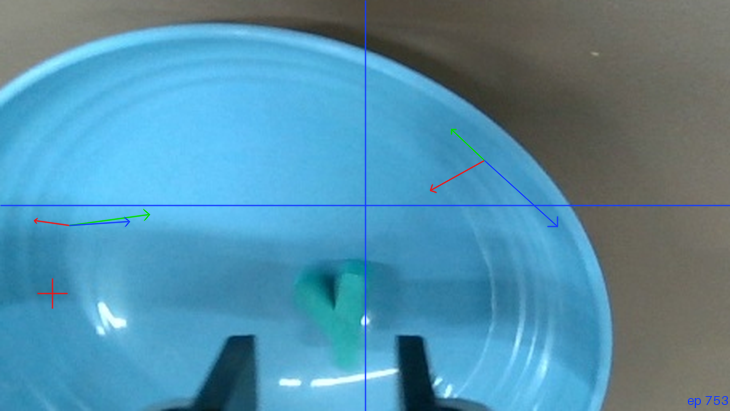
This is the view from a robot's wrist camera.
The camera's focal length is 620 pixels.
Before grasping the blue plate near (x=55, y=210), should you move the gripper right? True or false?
False.

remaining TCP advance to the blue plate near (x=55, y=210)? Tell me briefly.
1.7 cm from the fingertips.

